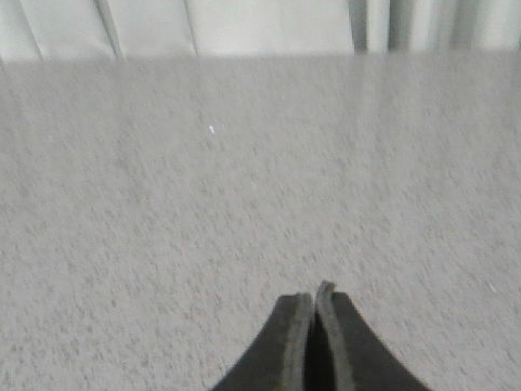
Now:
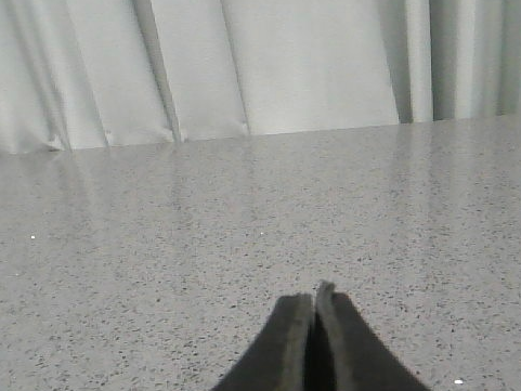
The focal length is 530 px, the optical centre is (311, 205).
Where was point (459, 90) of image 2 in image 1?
[417, 17]
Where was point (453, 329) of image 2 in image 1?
hidden
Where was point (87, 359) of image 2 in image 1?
[47, 364]
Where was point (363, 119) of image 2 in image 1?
[316, 44]
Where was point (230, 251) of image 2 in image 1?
[179, 230]
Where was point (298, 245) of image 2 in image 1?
[245, 226]
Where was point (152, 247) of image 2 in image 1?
[100, 219]
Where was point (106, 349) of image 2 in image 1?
[65, 353]
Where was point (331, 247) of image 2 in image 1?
[277, 231]
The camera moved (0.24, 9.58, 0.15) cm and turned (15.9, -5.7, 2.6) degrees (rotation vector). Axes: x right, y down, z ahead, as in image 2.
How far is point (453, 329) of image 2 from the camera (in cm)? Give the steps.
Same point in image 1: hidden, so can't triangulate
Estimated depth ≈ 26.9 cm
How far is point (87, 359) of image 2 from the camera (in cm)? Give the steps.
Same point in image 1: (47, 364)
Lens distortion: small
Corrected for the turn = (47, 364) rotated by (-15.9, 5.7, -2.6) degrees = (91, 544)
Parallax in y = 544 - 359 = 185 px
Pixels from centre = 544 - 205 = 339 px
Depth = (focal length · move down - pixels from centre · move ahead) / parallax = (530 · 9.58 - 339 · 0.15) / 185 = (5077.4 - 50.85) / 185 = 5026.55 / 185 = 27.2 cm
